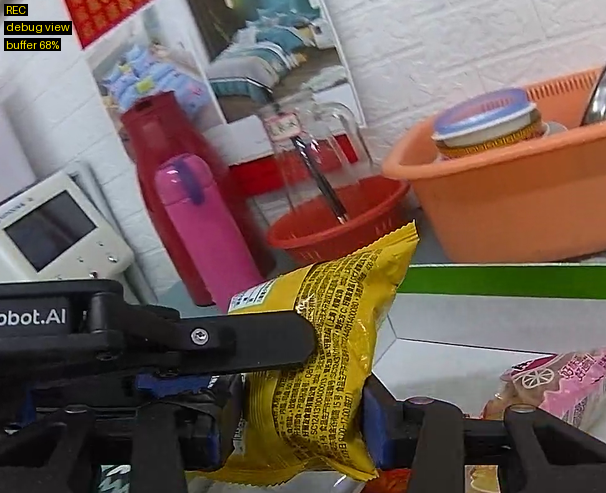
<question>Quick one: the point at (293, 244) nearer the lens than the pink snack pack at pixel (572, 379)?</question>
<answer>no</answer>
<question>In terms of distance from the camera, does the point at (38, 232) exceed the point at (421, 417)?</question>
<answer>yes</answer>
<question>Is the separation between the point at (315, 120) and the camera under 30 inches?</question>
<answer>yes</answer>
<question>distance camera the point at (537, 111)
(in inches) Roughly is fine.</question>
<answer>15</answer>
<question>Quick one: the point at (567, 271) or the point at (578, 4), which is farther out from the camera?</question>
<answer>point at (578, 4)</answer>
